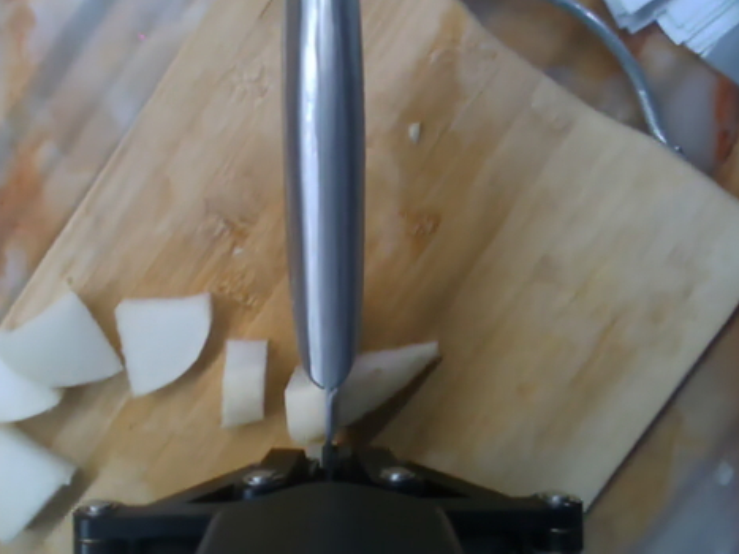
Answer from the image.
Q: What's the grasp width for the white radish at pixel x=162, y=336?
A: The breadth of the white radish at pixel x=162, y=336 is about 3.1 centimetres.
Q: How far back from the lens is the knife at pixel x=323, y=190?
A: The z-distance from the camera to the knife at pixel x=323, y=190 is 14.7 centimetres.
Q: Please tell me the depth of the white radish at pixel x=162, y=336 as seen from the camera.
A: The range from the camera to the white radish at pixel x=162, y=336 is 26.9 centimetres.
